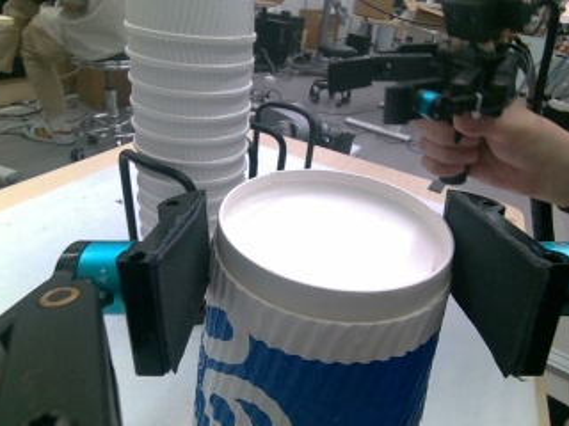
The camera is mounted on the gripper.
Checking: how far is the spot at pixel (324,130) from the spot at pixel (242,102)? Answer in feet. Number only.
Answer: 6.5
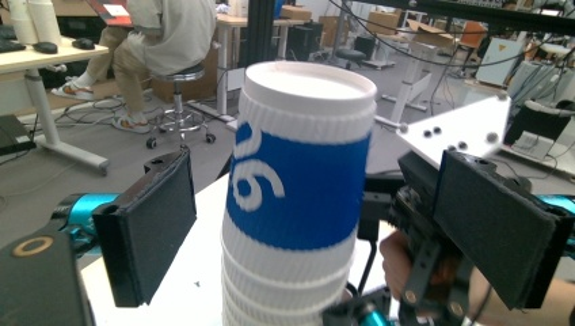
Checking: how far is the spot at pixel (49,188) from the spot at pixel (388,124)? Answer in feet. Number only.
Answer: 8.0
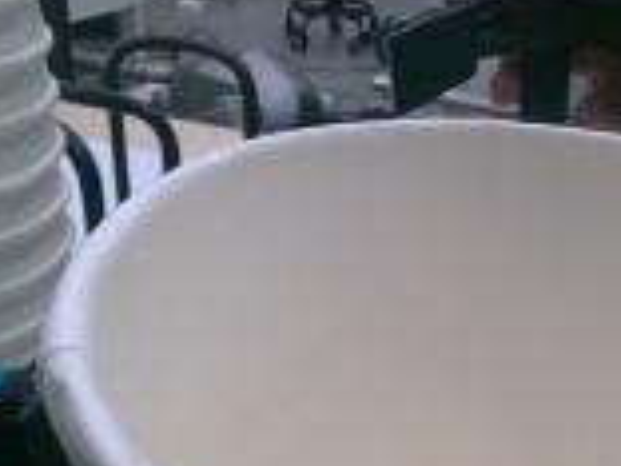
Checking: how far is the spot at pixel (539,117) from the spot at pixel (117,97)? Answer in feet. Number only.
Answer: 0.5
